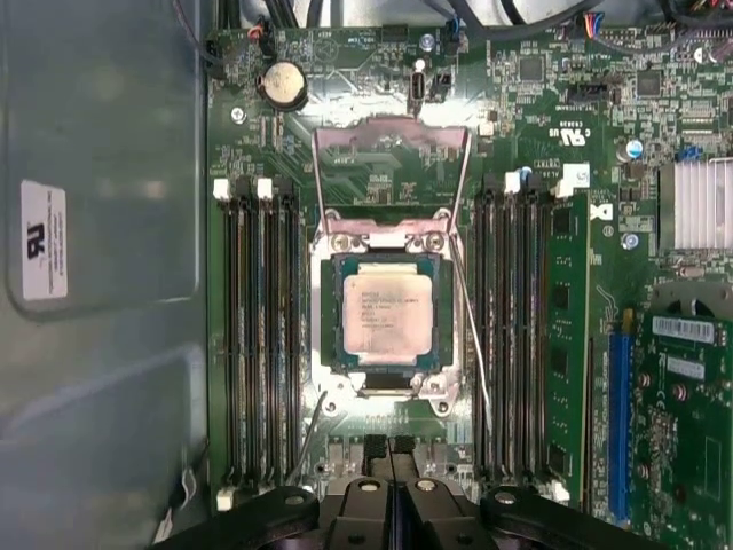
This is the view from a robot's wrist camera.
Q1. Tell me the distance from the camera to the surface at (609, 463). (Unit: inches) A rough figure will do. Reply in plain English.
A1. The camera is 9 inches from the surface at (609, 463).

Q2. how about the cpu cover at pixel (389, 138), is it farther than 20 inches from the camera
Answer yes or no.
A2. no

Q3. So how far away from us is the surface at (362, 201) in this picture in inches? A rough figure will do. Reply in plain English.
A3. Approximately 9 inches.

